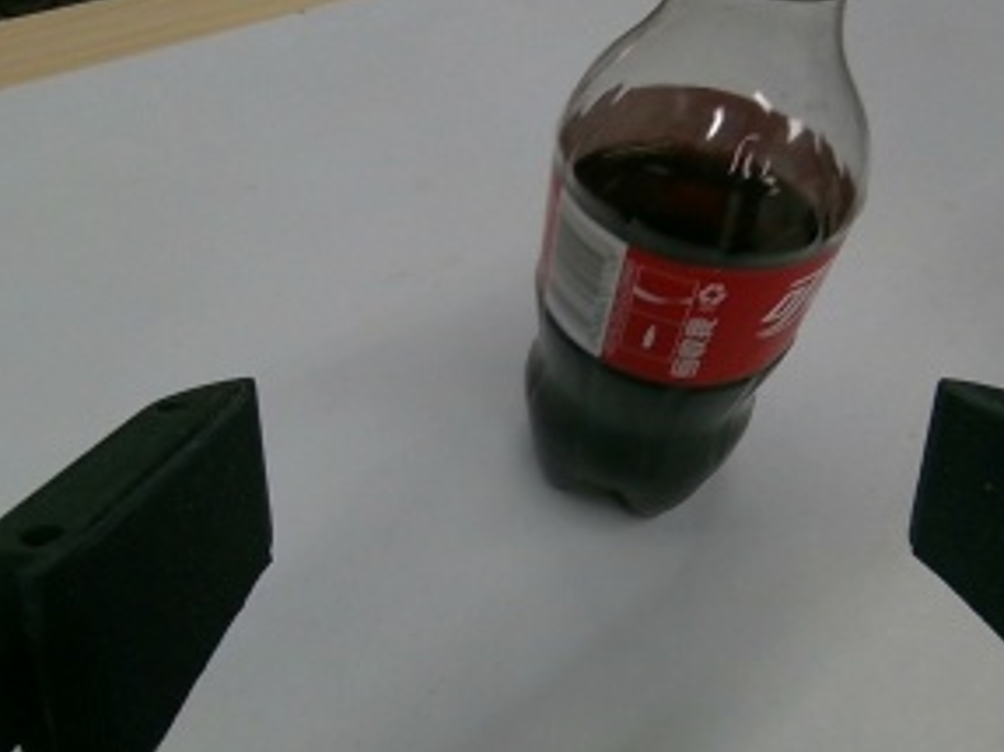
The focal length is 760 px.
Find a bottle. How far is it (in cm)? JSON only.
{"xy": [708, 155], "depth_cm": 13.9}
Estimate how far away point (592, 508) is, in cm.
21.6
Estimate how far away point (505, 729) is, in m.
0.179
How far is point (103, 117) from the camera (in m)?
0.302
